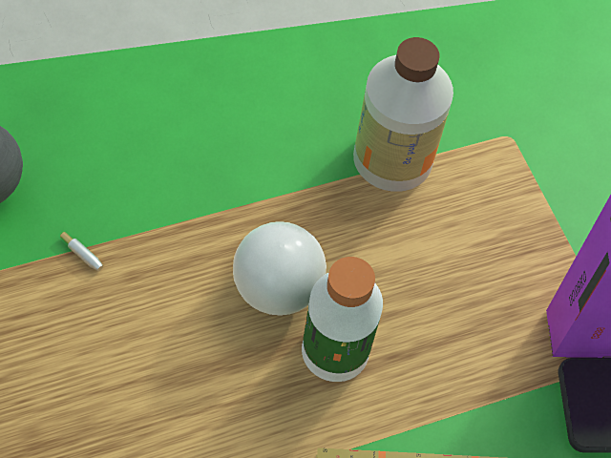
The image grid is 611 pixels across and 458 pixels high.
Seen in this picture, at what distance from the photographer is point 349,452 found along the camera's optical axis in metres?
0.794

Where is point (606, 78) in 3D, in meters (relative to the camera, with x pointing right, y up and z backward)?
(0.254, 0.127, -0.993)

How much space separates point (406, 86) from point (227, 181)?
168 mm

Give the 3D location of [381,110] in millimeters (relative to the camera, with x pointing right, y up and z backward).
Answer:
(54, 85, -844)

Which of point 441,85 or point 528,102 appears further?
point 528,102

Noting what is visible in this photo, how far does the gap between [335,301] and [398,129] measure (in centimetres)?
15.9

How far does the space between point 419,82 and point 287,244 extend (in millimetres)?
148

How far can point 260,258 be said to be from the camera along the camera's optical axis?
81.0 centimetres

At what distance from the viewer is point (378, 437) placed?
816 millimetres

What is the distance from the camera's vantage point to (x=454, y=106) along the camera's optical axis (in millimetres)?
966

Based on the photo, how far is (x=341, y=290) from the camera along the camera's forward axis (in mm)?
745

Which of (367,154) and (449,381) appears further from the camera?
(367,154)

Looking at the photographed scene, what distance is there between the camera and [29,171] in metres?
0.905

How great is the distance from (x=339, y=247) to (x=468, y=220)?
0.342 ft

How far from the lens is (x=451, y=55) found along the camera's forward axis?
0.993 metres

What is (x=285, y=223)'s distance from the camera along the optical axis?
831 millimetres

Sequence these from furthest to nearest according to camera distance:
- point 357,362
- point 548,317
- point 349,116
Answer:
point 349,116
point 548,317
point 357,362

